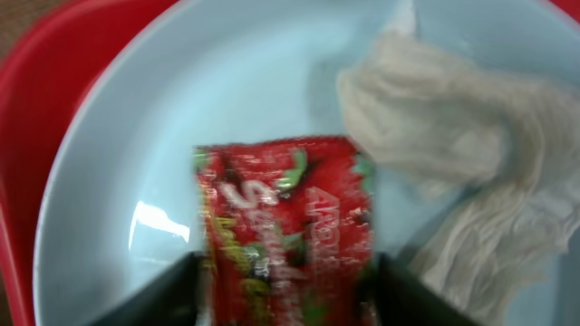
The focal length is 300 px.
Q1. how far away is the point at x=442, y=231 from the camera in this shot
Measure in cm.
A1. 10.0 centimetres

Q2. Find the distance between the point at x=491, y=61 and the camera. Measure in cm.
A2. 9.2 centimetres

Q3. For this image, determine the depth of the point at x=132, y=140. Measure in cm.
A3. 9.4 centimetres

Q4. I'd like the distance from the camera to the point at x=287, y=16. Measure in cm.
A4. 9.0 centimetres

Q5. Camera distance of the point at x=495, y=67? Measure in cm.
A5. 9.3 centimetres

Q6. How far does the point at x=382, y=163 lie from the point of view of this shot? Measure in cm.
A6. 9.7 centimetres

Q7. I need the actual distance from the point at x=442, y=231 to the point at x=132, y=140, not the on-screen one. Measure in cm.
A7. 10.7 centimetres

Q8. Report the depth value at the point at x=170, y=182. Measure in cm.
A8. 9.9 centimetres

